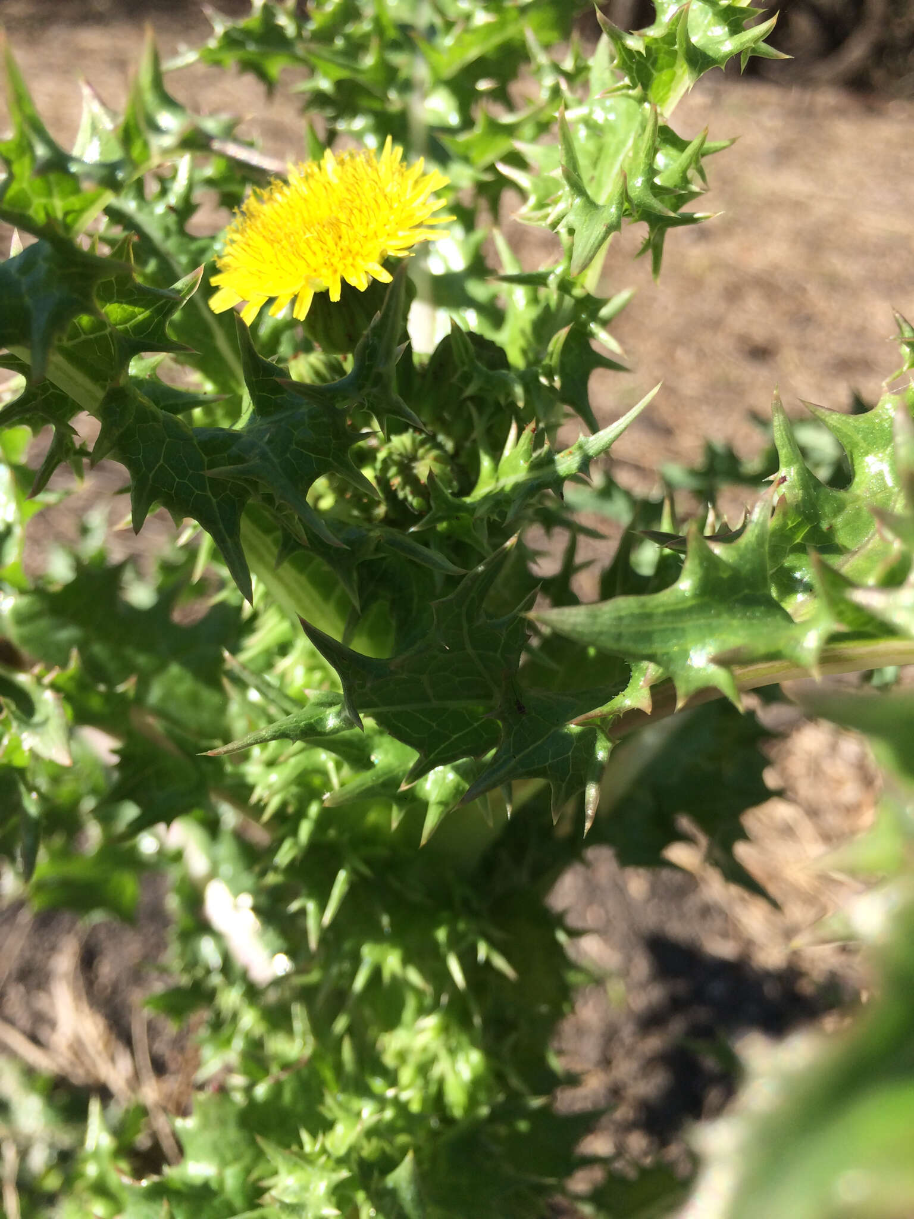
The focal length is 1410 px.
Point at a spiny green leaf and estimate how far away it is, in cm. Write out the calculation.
Pixel: (698, 617)
Edges: (538, 619), (828, 624)
Span in pixels = √((828 - 538)² + (624 - 619)²) = 290 px
Physical span ≈ 2.7 cm
Distance from the camera = focal length · physical span / span in pixels = 1410 · 2.7 / 290 = 13.1 cm
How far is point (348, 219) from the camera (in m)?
0.164
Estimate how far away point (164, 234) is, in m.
0.197
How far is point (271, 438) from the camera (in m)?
0.150
